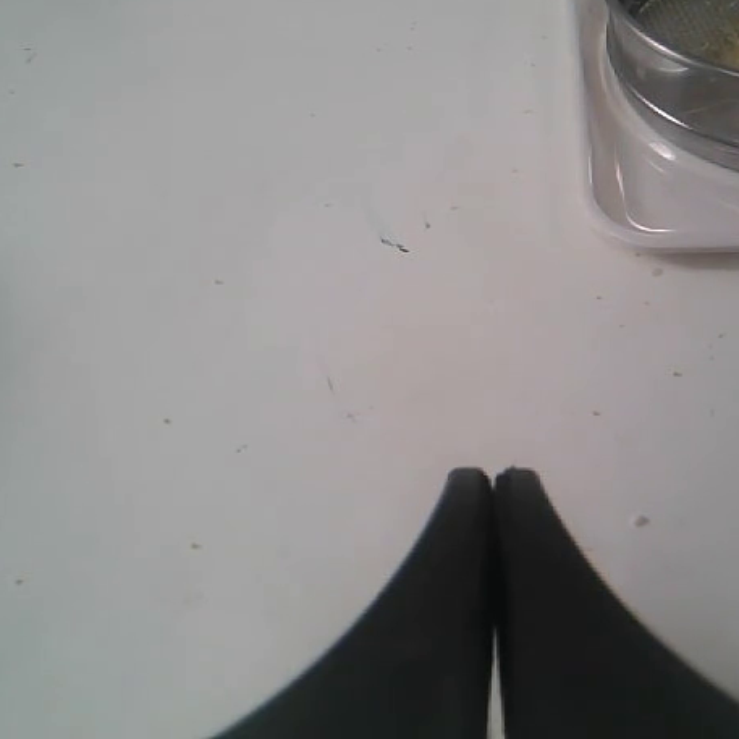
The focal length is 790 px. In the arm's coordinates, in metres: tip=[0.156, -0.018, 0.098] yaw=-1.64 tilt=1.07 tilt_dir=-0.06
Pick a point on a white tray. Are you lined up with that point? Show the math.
White tray: at (668, 201)
Going straight down, the gripper lands at: (493, 718)
Offset right in the image ≈ 0.073 m
Offset up in the image ≈ 0.191 m
Image right, in the arm's axes = (cos(yaw), sin(yaw)) = (cos(-1.64), sin(-1.64)) = (-0.069, -0.998)
Image up, in the arm's axes = (-sin(yaw), cos(yaw)) = (0.998, -0.069)
Move = offset right × image right + offset up × image up = 0.073 × (-0.069, -0.998) + 0.191 × (0.998, -0.069) = (0.186, -0.086) m
Target = tip + move = (0.156, -0.018) + (0.186, -0.086) = (0.342, -0.104) m
Length of the move = √(0.186² + (-0.086)²) = 0.205 m
Lined up (within 0.02 m)? 0.205 ≥ 0.02, so no
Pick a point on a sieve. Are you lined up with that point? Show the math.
Sieve: at (675, 12)
Going straight down, the gripper lands at: (493, 718)
Offset right in the image ≈ 0.098 m
Offset up in the image ≈ 0.335 m
Image right, in the arm's axes = (cos(yaw), sin(yaw)) = (cos(-1.64), sin(-1.64)) = (-0.069, -0.998)
Image up, in the arm's axes = (-sin(yaw), cos(yaw)) = (0.998, -0.069)
Move = offset right × image right + offset up × image up = 0.098 × (-0.069, -0.998) + 0.335 × (0.998, -0.069) = (0.328, -0.121) m
Target = tip + move = (0.156, -0.018) + (0.328, -0.121) = (0.484, -0.139) m
Length of the move = √(0.328² + (-0.121)²) = 0.350 m
Lined up (within 0.02 m)? 0.350 ≥ 0.02, so no
